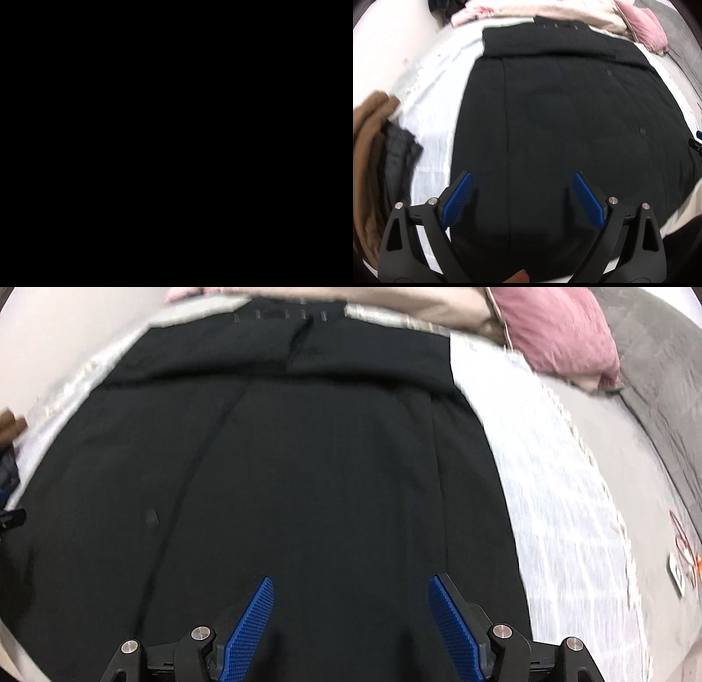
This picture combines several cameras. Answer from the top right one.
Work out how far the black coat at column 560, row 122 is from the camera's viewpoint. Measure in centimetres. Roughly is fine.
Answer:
18 centimetres.
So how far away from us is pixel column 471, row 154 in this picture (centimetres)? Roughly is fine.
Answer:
16 centimetres.
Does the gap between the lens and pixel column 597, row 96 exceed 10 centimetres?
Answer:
Yes.
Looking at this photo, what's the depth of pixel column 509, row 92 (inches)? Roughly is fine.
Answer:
8 inches.
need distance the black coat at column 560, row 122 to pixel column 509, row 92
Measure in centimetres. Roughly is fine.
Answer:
9 centimetres.
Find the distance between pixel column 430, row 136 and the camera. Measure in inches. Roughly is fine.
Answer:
8 inches.
